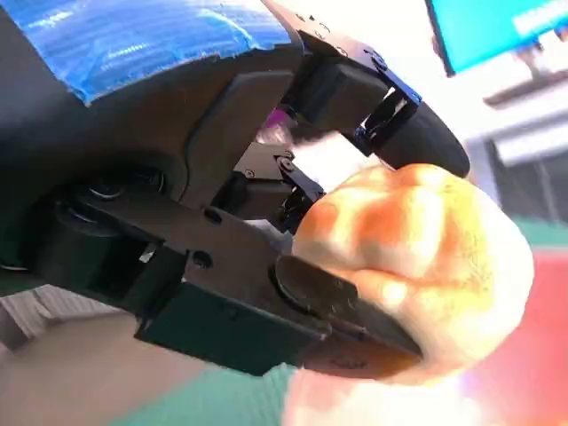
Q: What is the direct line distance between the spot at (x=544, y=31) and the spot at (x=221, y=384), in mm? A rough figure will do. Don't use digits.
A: One thousand ninety-three millimetres
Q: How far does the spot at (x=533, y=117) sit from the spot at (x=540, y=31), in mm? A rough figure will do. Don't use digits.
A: Two hundred fifty-six millimetres
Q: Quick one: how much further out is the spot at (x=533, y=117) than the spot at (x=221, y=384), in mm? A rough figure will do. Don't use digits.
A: Four hundred twenty-eight millimetres
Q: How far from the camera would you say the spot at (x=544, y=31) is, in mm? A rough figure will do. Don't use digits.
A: Eight hundred seventy-one millimetres
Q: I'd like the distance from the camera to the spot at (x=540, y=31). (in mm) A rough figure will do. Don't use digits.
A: Eight hundred seventy-one millimetres
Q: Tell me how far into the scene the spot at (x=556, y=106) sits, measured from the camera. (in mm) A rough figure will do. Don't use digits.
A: Seven hundred seventy-four millimetres
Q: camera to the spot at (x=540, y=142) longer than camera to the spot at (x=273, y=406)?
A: Yep
